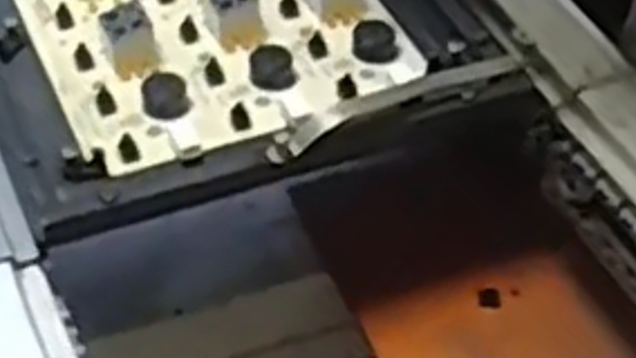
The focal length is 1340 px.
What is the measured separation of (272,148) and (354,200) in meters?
0.14

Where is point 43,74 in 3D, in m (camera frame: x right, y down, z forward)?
(-0.129, -0.049, 0.621)

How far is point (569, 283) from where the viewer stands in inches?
26.14

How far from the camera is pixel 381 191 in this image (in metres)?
0.70

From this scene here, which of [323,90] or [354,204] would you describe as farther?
[354,204]

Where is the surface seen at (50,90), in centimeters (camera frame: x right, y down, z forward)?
(-12.4, -4.1, 61.5)

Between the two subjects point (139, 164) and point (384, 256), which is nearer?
point (139, 164)

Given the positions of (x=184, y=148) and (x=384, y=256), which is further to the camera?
(x=384, y=256)

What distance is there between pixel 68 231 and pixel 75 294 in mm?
134

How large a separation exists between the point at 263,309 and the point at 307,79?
130mm

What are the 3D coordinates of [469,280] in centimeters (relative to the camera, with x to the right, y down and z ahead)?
(7.5, 5.1, 67.0)

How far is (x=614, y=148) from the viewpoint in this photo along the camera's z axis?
0.59 m

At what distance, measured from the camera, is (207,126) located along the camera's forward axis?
59.7 cm

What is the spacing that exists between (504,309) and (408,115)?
4.69 inches

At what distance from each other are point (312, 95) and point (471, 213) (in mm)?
117

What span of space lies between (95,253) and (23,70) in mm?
112

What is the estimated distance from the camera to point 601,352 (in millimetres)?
642

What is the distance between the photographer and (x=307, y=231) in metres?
0.70

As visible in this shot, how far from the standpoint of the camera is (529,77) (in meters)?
0.62

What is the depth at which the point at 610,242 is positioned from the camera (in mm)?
599

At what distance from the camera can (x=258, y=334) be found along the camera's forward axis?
0.70 metres
